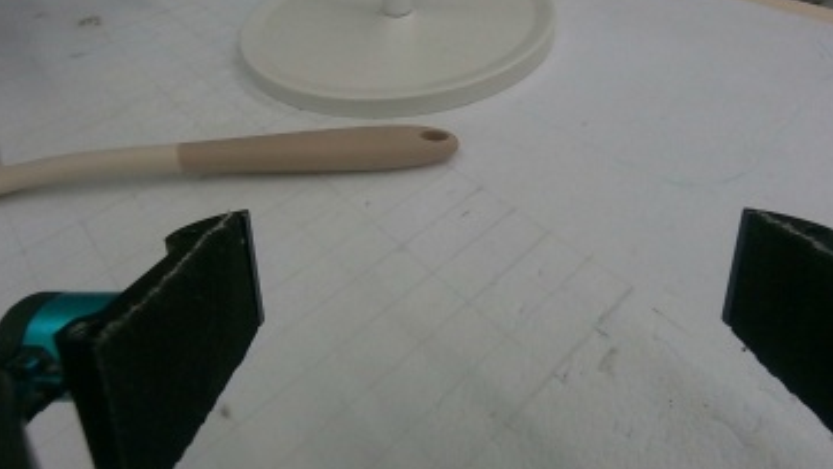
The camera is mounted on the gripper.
How wide does the handle located at <392, 145> measure? Round it.
About 2 cm
For this image, determine the depth of the handle located at <392, 145>. Round it.
About 23 cm
So how long's the handle located at <392, 145>? Round it.
About 13 cm
